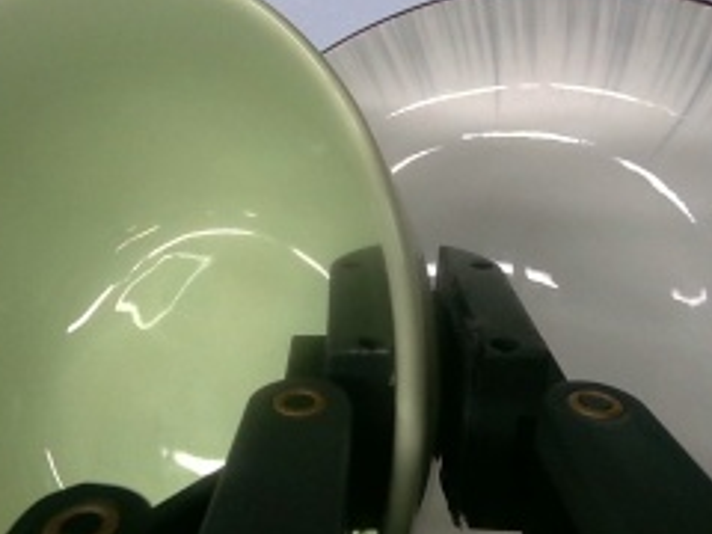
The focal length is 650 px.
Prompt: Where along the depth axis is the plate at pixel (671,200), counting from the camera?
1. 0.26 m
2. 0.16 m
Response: 2

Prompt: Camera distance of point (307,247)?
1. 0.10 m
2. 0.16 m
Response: 2

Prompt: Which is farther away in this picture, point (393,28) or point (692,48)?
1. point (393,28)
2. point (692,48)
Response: 1

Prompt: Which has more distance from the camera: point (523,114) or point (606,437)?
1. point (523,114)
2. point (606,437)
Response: 1

